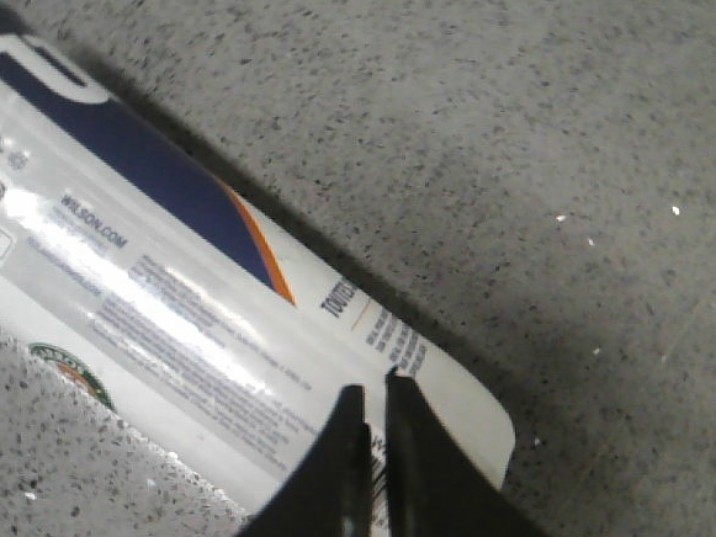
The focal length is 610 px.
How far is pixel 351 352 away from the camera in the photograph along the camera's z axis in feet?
0.548

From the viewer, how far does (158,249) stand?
0.163 m

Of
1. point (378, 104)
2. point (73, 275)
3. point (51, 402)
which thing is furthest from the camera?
point (378, 104)

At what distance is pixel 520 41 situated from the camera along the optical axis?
24.7 cm

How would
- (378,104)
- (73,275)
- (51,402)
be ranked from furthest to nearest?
(378,104), (51,402), (73,275)

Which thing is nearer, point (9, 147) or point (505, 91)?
point (9, 147)

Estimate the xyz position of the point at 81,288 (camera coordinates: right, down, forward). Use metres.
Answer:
(-0.072, 0.005, 0.161)

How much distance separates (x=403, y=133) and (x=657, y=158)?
4.17 inches

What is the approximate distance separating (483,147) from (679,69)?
9.2 centimetres

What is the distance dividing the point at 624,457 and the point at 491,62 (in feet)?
0.540

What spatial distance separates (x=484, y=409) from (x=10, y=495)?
0.165 metres

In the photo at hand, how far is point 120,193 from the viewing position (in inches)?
6.52

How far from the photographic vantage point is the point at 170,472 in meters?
0.219

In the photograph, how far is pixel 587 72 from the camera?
249mm

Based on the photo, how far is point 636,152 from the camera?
24.8 cm

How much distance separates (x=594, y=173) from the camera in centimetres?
24.5

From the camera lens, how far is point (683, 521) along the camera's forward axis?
236mm

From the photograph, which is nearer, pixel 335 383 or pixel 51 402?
pixel 335 383

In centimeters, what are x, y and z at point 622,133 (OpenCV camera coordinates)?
(10.9, -5.5, 24.8)

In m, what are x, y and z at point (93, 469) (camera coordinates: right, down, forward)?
(-0.093, 0.071, 0.217)

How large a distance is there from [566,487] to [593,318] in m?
0.065

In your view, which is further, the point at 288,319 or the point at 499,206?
the point at 499,206

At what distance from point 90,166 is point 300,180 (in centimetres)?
8.4
